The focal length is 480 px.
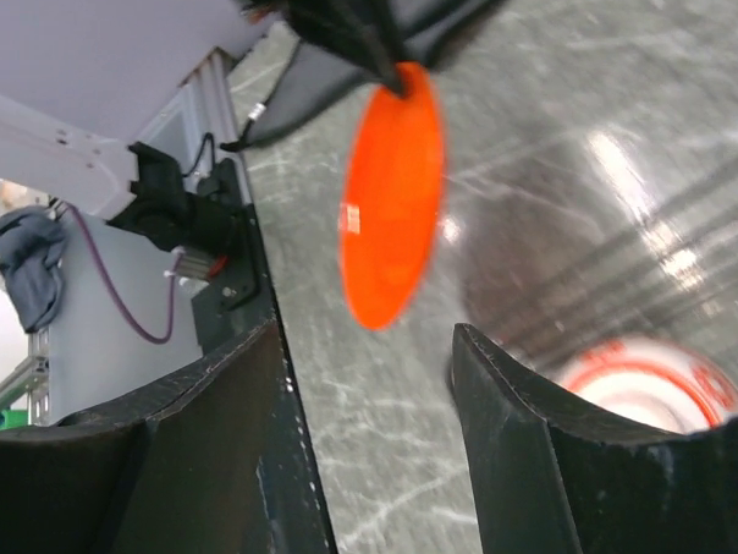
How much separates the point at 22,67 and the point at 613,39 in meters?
0.723

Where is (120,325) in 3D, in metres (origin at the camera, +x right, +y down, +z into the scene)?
(-0.359, 0.070, 0.699)

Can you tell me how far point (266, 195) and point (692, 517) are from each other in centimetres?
56.8

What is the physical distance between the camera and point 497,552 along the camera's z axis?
89mm

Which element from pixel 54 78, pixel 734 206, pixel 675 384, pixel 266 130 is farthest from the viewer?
pixel 54 78

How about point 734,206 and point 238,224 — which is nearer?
point 734,206

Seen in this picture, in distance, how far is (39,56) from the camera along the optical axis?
64.3cm

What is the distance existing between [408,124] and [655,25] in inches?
9.03

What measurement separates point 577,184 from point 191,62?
23.88 inches

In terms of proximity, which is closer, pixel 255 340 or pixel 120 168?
pixel 255 340

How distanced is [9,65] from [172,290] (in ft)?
1.217

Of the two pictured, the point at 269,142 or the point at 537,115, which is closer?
the point at 537,115

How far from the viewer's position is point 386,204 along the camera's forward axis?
30.4cm

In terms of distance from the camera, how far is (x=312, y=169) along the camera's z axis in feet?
1.765

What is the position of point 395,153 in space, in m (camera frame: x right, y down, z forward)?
(0.016, -0.076, 0.296)

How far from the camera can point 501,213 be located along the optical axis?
39.4 centimetres

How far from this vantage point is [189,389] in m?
0.090

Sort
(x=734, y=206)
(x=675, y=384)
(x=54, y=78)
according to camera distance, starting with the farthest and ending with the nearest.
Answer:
(x=54, y=78), (x=734, y=206), (x=675, y=384)

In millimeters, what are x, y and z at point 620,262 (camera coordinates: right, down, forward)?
(177, -10, 333)

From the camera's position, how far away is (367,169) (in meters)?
0.325

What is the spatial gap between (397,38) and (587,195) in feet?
0.629

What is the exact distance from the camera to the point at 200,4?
0.642 m

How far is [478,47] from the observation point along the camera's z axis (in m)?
0.441
